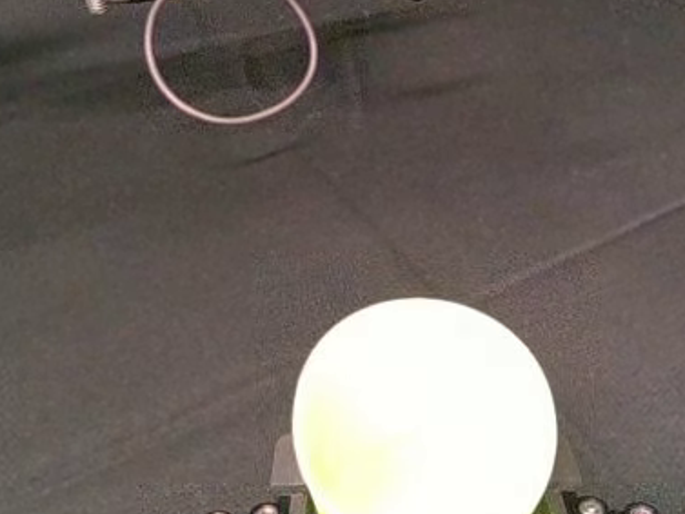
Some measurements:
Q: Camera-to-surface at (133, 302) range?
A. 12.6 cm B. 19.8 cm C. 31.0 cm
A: C.
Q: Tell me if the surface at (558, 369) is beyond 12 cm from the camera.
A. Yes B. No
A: A.
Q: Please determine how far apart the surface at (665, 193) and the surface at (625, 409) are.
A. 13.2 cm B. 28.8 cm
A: A.
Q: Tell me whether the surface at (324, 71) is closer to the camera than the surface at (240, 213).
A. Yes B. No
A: B.
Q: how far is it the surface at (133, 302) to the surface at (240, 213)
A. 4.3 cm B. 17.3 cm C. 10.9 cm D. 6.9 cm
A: D.
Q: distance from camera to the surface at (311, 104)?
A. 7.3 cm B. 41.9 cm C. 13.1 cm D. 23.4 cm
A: B.
